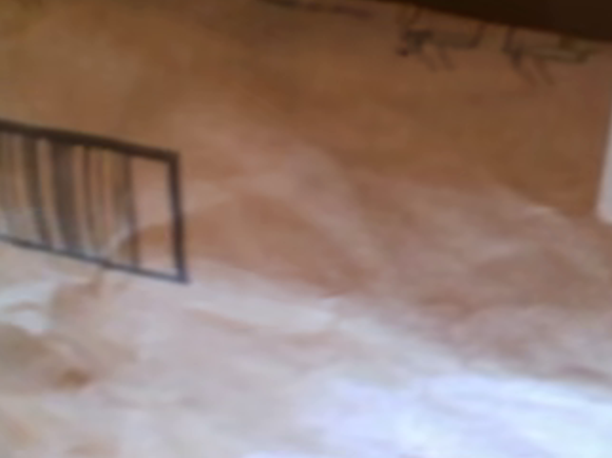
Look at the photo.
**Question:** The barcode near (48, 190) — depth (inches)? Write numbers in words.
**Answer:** Eleven inches.

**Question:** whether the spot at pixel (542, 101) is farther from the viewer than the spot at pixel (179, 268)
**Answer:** No.

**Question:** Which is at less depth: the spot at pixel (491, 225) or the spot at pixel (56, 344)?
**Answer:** The spot at pixel (491, 225).

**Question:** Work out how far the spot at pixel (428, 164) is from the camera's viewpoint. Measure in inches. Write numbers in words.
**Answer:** Ten inches.

